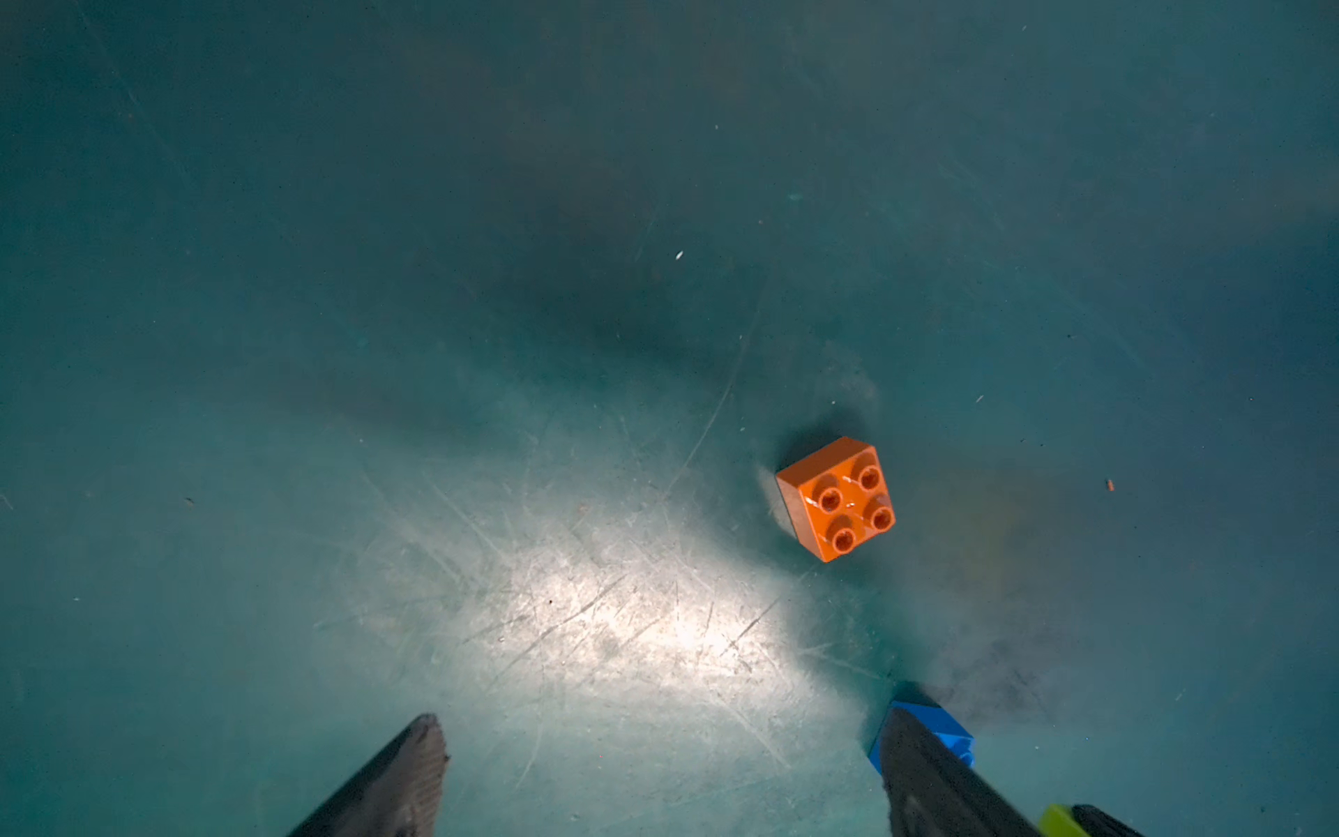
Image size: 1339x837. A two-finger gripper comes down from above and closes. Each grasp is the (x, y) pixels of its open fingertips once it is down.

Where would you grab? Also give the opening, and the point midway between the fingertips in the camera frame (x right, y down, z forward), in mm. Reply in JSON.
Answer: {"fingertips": [[765, 529], [888, 458]], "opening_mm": 55, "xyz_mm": [64, 19, 181]}

